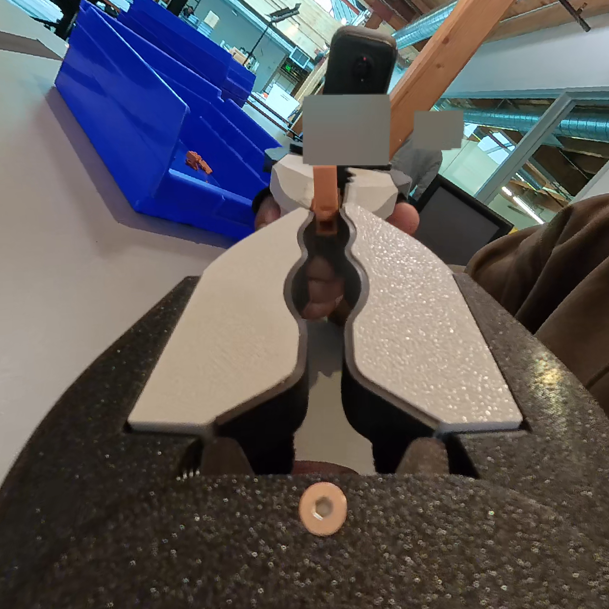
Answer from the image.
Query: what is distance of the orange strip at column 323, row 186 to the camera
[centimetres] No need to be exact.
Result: approximately 12 cm
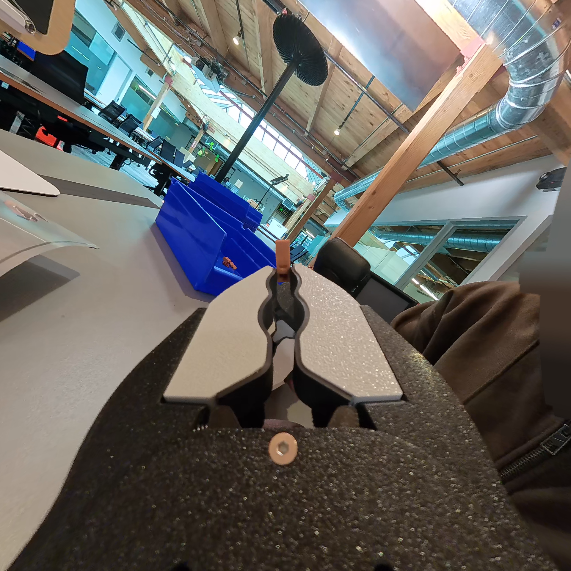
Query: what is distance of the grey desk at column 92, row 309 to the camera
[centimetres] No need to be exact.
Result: approximately 21 cm
